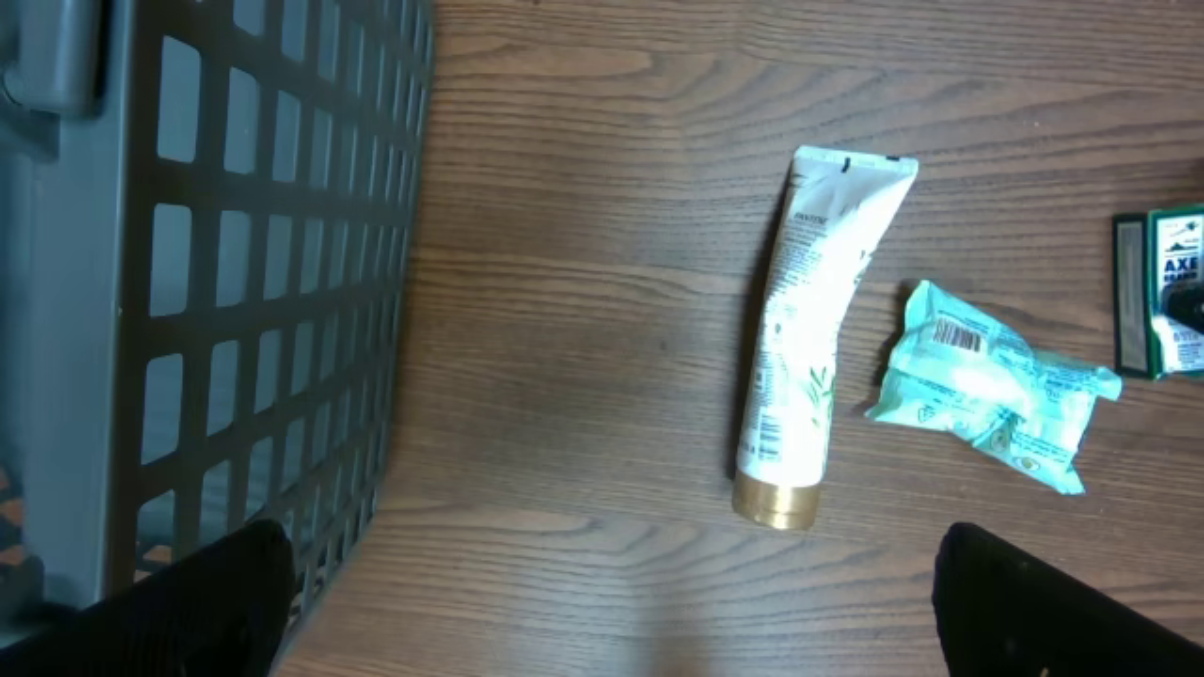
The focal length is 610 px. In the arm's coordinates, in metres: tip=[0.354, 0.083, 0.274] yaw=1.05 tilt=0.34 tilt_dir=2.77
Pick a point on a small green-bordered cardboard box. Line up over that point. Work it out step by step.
Small green-bordered cardboard box: pixel (1159, 236)
Where the gripper would land: (627, 342)
Offset right in the picture ≈ 0.281 m
Offset up in the picture ≈ 0.065 m
Picture right, in the arm's axes = (cos(yaw), sin(yaw)) = (cos(1.05), sin(1.05)) = (0.498, 0.867)
Picture up, in the arm's axes = (-sin(yaw), cos(yaw)) = (-0.867, 0.498)
Move = offset right × picture right + offset up × picture up = 0.281 × (0.498, 0.867) + 0.065 × (-0.867, 0.498) = (0.084, 0.276) m
New position = tip + move = (0.354, 0.083) + (0.084, 0.276) = (0.438, 0.359) m
Distance to move = √(0.084² + 0.276²) = 0.288 m
Already lined up (within 0.02 m)? 0.288 ≥ 0.02, so no
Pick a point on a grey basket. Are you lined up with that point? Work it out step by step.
Grey basket: pixel (207, 215)
Where the gripper would land: (627, 342)
Offset right in the picture ≈ -0.102 m
Offset up in the picture ≈ 0.057 m
Picture right, in the arm's axes = (cos(yaw), sin(yaw)) = (cos(1.05), sin(1.05)) = (0.498, 0.867)
Picture up, in the arm's axes = (-sin(yaw), cos(yaw)) = (-0.867, 0.498)
Move = offset right × picture right + offset up × picture up = -0.102 × (0.498, 0.867) + 0.057 × (-0.867, 0.498) = (-0.100, -0.060) m
New position = tip + move = (0.354, 0.083) + (-0.100, -0.060) = (0.254, 0.023) m
Distance to move = √((-0.100)² + (-0.060)²) = 0.117 m
Lined up (within 0.02 m)? 0.117 ≥ 0.02, so no
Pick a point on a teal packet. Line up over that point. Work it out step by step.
Teal packet: pixel (984, 388)
Where the gripper would land: (627, 342)
Offset right in the picture ≈ 0.190 m
Offset up in the picture ≈ -0.016 m
Picture right, in the arm's axes = (cos(yaw), sin(yaw)) = (cos(1.05), sin(1.05)) = (0.498, 0.867)
Picture up, in the arm's axes = (-sin(yaw), cos(yaw)) = (-0.867, 0.498)
Move = offset right × picture right + offset up × picture up = 0.190 × (0.498, 0.867) + (-0.016) × (-0.867, 0.498) = (0.108, 0.157) m
New position = tip + move = (0.354, 0.083) + (0.108, 0.157) = (0.462, 0.240) m
Distance to move = √(0.108² + 0.157²) = 0.191 m
Already lined up (within 0.02 m)? 0.191 ≥ 0.02, so no
